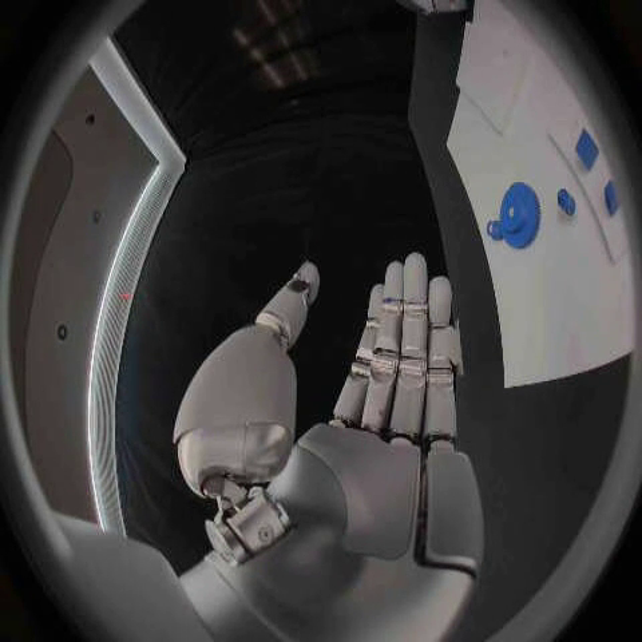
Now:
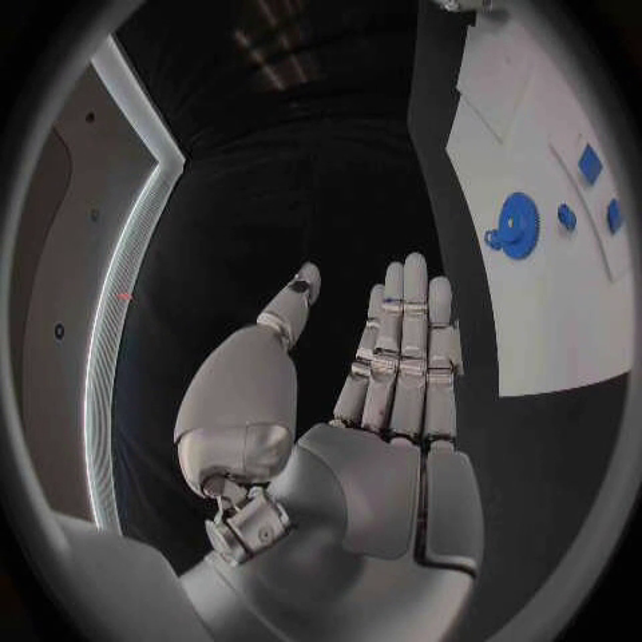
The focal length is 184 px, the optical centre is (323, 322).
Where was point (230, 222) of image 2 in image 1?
[231, 221]
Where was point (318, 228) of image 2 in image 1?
[319, 225]
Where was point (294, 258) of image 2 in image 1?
[294, 258]
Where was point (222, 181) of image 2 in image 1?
[223, 180]
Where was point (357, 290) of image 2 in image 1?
[357, 290]
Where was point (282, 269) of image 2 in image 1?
[282, 268]
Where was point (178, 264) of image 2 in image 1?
[179, 264]
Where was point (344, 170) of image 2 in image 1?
[344, 167]
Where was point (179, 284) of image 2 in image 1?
[181, 283]
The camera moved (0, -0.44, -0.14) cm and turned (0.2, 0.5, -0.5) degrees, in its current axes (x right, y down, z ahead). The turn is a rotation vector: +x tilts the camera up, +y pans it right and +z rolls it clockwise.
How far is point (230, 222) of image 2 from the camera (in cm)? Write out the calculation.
Same point in image 1: (231, 221)
Lens distortion: too large to triangulate
Depth by eye ≈ 65.5 cm
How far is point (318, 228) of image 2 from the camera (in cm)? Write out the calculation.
Same point in image 1: (319, 225)
Lens distortion: too large to triangulate
Depth by eye ≈ 52.9 cm
